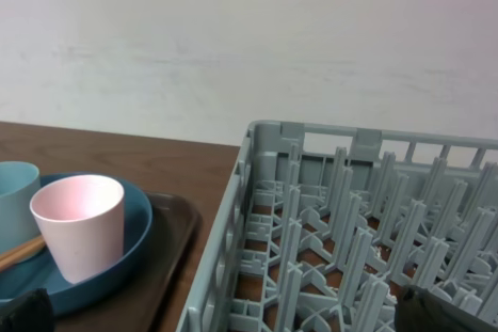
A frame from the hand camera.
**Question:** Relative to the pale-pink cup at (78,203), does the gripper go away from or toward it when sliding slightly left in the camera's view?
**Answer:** toward

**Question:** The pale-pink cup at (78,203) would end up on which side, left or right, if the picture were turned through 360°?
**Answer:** left

